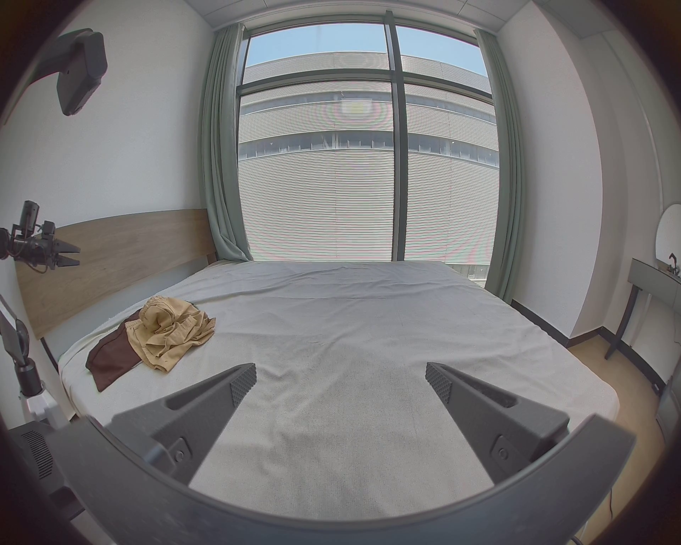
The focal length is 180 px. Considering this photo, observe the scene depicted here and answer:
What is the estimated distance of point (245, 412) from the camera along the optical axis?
0.982 ft

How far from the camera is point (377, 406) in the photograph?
0.32 metres

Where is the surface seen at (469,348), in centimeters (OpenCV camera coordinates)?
(38.3, 22.4, 45.0)

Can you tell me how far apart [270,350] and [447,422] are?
1.554 ft

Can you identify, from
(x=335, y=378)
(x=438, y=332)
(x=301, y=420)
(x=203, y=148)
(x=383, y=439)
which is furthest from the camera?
(x=203, y=148)

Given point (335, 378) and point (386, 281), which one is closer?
point (335, 378)

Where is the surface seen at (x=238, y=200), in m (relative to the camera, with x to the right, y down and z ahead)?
(-0.825, -0.584, 1.319)

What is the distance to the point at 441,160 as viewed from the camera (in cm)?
125.0

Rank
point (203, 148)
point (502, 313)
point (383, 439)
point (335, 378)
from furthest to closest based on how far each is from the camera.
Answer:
point (203, 148) → point (502, 313) → point (335, 378) → point (383, 439)

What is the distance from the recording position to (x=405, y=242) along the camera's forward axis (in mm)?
1435

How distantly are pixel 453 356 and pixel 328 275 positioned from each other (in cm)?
82.3

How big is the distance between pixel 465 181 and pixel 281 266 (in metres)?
1.67

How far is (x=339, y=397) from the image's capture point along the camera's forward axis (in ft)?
1.15

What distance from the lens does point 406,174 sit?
127.9 cm

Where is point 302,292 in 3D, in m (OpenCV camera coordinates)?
(-0.184, 0.097, 0.874)

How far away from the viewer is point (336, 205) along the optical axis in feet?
4.83

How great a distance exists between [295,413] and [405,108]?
1885 mm

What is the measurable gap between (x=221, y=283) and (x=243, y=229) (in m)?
0.62

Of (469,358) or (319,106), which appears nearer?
(469,358)

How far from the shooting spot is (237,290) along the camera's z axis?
34.57 inches

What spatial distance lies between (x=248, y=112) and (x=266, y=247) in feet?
4.19

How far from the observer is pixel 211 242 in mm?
1414

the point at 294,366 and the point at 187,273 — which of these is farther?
the point at 187,273
